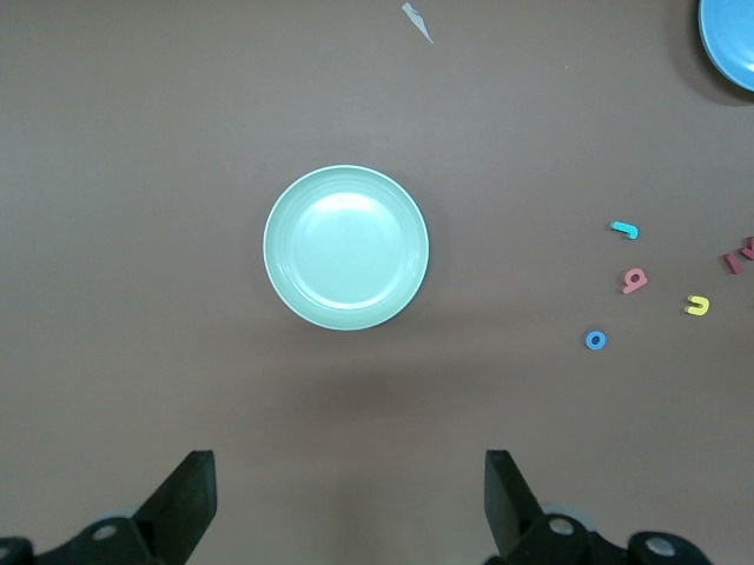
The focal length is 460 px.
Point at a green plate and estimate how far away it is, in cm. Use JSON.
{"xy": [344, 247], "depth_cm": 56.6}
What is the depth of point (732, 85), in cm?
53.4
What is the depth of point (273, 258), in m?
0.552
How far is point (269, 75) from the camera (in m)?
0.538
